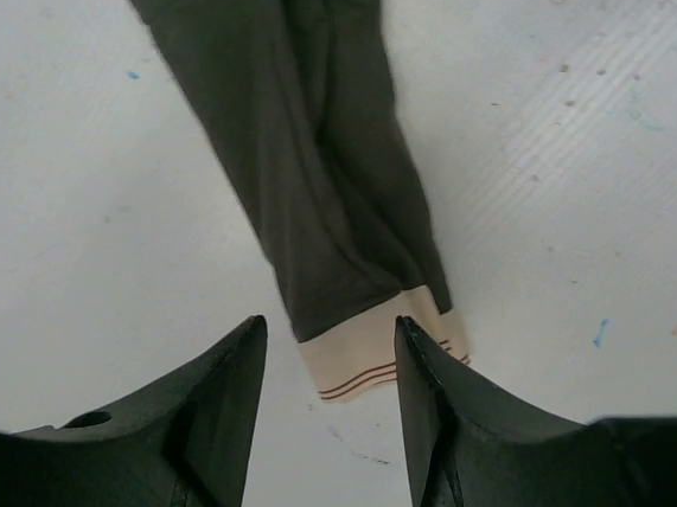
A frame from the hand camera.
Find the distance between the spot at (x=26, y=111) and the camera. In this image, the depth of the spot at (x=26, y=111) is roughly 24.2 cm.
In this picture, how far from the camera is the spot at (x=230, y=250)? Along the camera's viewing axis, the spot at (x=230, y=250) is 24.9 cm out.
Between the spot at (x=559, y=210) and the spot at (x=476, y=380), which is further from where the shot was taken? From the camera's viewpoint, the farther of the spot at (x=476, y=380) and the spot at (x=559, y=210) is the spot at (x=559, y=210).
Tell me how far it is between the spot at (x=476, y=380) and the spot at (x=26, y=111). distance from the spot at (x=476, y=380) to the spot at (x=26, y=111) is roughly 26.1 cm
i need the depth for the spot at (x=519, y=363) Looking through the camera, the spot at (x=519, y=363) is about 24.5 cm away.
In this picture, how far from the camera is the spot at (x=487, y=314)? Looking through the camera, the spot at (x=487, y=314) is about 24.0 cm away.
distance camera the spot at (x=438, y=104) In this image, the depth of the spot at (x=438, y=104) is roughly 21.3 cm.
